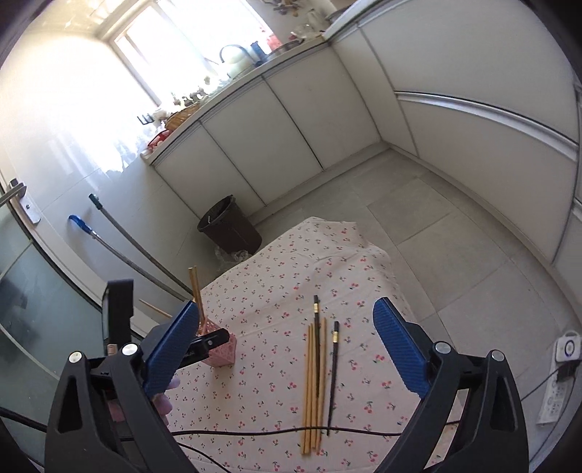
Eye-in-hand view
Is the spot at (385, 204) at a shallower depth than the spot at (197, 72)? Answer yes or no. yes
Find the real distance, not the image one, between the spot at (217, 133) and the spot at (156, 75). around 1131 mm
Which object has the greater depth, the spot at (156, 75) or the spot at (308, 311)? the spot at (156, 75)
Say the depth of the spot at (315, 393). around 288 mm
